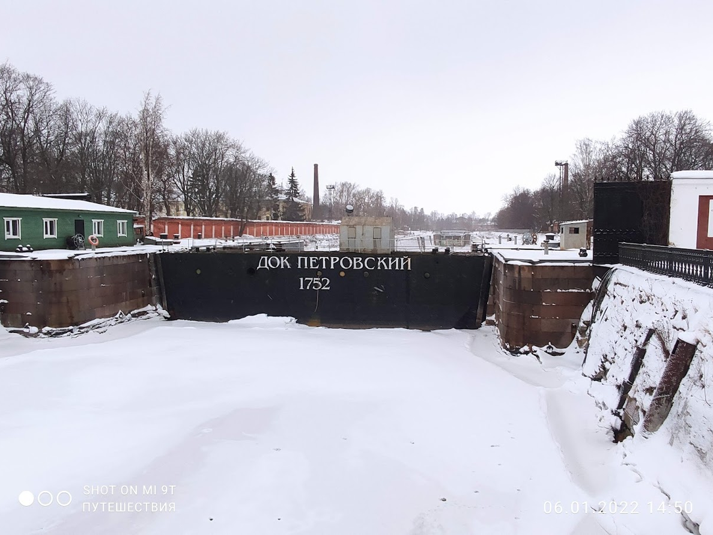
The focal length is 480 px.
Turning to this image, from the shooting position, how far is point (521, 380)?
12480 mm

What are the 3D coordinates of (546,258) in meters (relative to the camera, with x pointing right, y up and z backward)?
(5.81, 0.27, -14.56)

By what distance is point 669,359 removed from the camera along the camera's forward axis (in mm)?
7367

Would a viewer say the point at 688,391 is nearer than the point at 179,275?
Yes

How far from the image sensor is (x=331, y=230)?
6737 cm

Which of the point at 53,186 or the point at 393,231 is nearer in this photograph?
the point at 393,231

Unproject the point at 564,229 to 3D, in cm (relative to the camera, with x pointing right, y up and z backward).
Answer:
(1109, 203, -2534)

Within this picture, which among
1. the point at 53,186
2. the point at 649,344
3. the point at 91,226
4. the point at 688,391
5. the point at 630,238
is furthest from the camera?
the point at 53,186

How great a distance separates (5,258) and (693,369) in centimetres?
1966

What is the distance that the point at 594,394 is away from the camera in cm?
1034

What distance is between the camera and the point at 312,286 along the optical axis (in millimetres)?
19452

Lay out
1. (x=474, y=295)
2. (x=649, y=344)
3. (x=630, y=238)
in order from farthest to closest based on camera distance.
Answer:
(x=474, y=295), (x=630, y=238), (x=649, y=344)

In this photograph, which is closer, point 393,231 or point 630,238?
point 630,238

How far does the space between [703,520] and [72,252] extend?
62.0 ft

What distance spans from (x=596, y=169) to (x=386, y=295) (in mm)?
49605

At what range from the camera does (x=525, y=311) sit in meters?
14.3

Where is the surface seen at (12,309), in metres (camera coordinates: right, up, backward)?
(-11.95, -1.47, -16.51)

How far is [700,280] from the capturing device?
8004mm

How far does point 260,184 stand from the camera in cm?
6530

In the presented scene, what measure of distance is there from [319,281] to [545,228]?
59227 mm

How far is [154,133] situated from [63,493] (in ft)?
120

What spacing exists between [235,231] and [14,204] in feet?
90.8

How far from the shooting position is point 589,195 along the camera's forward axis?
55365 mm
